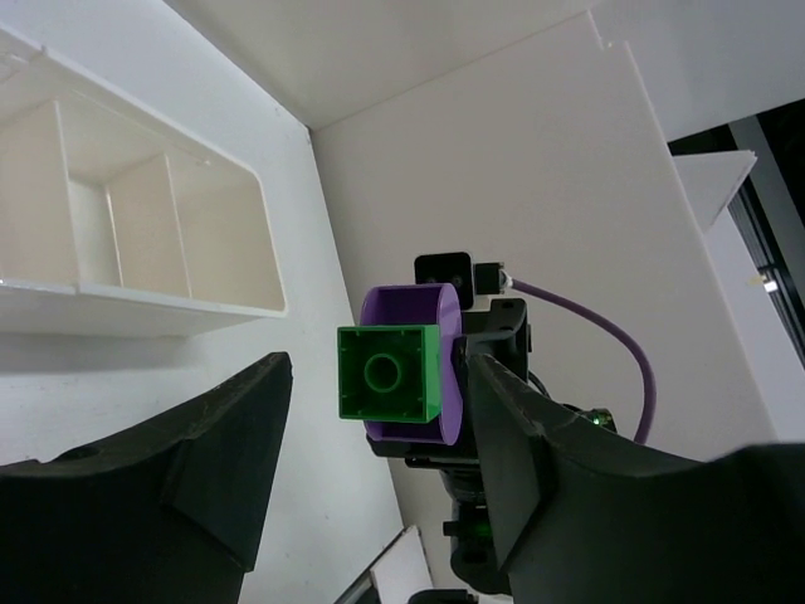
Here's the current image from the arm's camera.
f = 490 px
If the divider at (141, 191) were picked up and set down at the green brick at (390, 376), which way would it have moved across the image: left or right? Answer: right
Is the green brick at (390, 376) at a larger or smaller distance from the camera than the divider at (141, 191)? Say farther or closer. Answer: closer
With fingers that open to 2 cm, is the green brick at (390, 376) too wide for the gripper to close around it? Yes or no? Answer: yes
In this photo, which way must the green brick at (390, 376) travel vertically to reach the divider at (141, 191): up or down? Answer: up
